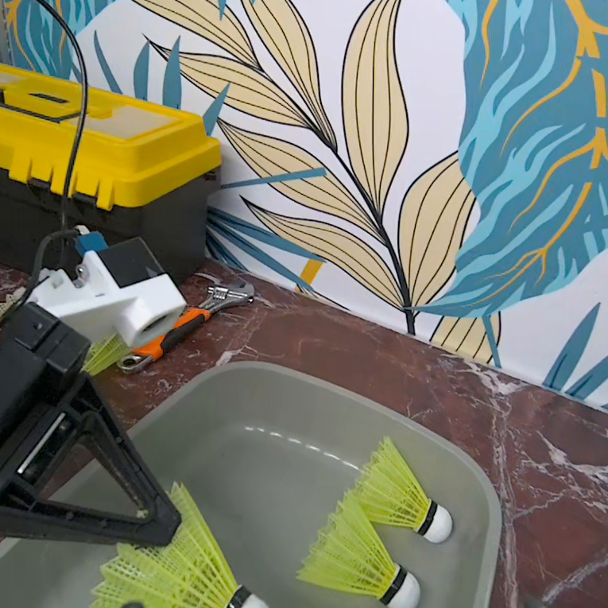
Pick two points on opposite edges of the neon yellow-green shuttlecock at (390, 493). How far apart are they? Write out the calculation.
Actual span ~ 7.1 cm
Edges: (367, 464), (427, 539)
Span in pixels = sqrt((427 - 367)**2 + (539 - 464)**2) = 96 px
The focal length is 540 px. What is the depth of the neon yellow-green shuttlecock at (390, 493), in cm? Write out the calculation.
Distance = focal length * actual span / span in pixels = 540 * 7.1 / 96 = 39.9 cm
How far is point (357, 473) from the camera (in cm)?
45.7
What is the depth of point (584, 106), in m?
0.511
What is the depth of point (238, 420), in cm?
47.6
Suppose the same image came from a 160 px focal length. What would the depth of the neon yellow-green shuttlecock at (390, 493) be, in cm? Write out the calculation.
Distance = focal length * actual span / span in pixels = 160 * 7.1 / 96 = 11.8 cm
